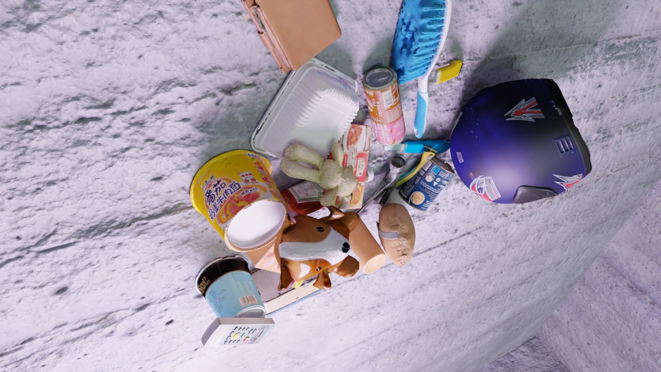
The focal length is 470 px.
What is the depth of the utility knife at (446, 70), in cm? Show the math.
Opposite edges: (434, 79), (462, 64)
True size parallel to the image plane ~ 5.6 cm
Size in pixels = sqrt((462 - 434)**2 + (79 - 64)**2) = 32 px
Distance = focal length * true size / size in pixels = 470 * 5.6 / 32 = 82.2 cm
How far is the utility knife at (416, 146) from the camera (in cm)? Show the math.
Opposite edges: (384, 147), (449, 146)
True size parallel to the image plane ~ 13.7 cm
Size in pixels = sqrt((449 - 384)**2 + (147 - 146)**2) = 65 px
Distance = focal length * true size / size in pixels = 470 * 13.7 / 65 = 99.1 cm
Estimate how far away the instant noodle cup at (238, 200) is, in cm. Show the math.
Opposite edges: (209, 160), (275, 235)
True size parallel to the image plane ~ 15.8 cm
Size in pixels = sqrt((275 - 209)**2 + (235 - 160)**2) = 100 px
Distance = focal length * true size / size in pixels = 470 * 15.8 / 100 = 74.3 cm
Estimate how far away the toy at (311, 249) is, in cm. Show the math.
Opposite edges: (277, 261), (358, 262)
True size parallel to the image plane ~ 13.0 cm
Size in pixels = sqrt((358 - 277)**2 + (262 - 261)**2) = 81 px
Distance = focal length * true size / size in pixels = 470 * 13.0 / 81 = 75.4 cm
